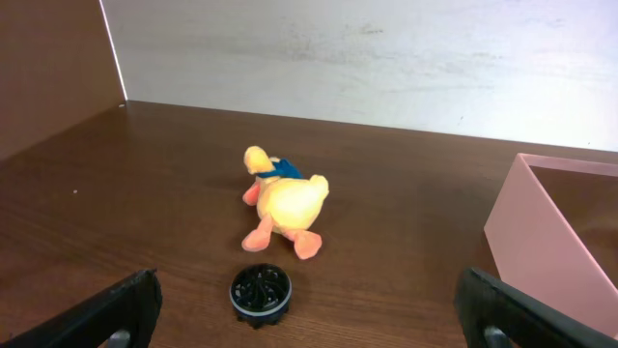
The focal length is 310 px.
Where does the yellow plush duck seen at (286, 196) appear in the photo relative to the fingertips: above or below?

Above

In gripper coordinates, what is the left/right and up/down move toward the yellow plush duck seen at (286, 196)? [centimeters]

Left: 2.4 centimeters and down: 9.0 centimeters

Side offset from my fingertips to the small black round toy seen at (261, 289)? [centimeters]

Left: 4.0 centimeters

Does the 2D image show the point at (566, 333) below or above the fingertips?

Below

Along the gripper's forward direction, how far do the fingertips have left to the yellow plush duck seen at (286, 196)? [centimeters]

20.9 centimeters

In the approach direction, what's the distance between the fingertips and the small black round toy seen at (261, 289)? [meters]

0.121 meters

